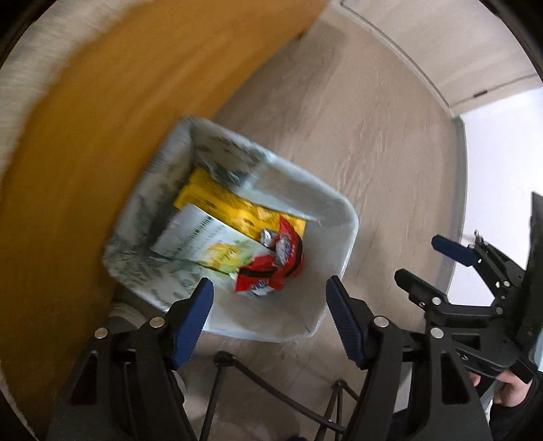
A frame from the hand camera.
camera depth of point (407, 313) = 20.9 inches
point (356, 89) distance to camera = 20.2 inches
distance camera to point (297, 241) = 13.7 inches
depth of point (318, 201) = 11.5 inches
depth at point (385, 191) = 20.3 inches
